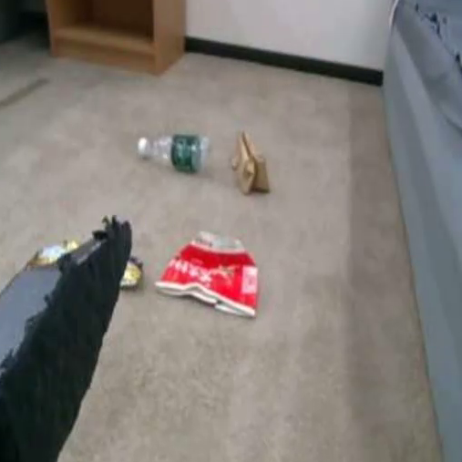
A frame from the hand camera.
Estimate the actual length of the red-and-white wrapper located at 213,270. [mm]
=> 150
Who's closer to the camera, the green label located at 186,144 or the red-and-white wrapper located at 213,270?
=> red-and-white wrapper
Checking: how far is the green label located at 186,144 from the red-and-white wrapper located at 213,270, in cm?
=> 35.7
